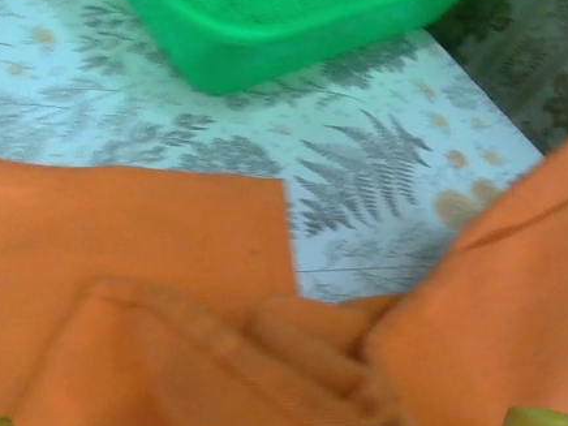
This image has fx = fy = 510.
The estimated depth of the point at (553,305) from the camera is 0.273 metres.
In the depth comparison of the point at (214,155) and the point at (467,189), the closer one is the point at (214,155).
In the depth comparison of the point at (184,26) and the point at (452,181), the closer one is the point at (184,26).
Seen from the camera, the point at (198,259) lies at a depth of 0.341 metres.
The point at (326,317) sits 0.310 metres from the camera.
